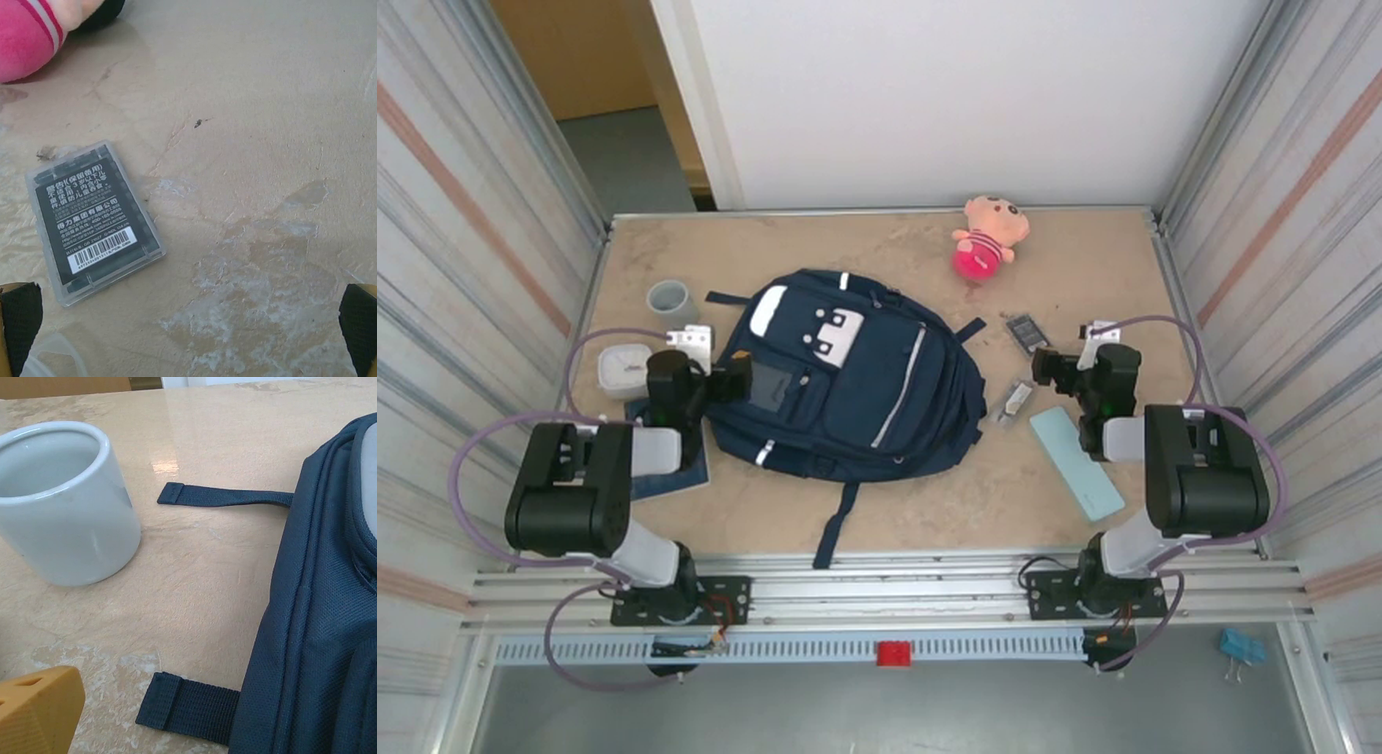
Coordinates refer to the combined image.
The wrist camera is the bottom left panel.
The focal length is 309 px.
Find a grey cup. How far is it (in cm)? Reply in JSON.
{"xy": [55, 503], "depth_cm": 14.7}
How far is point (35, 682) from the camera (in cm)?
7.9
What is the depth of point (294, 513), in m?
0.151
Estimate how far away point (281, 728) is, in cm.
9.5
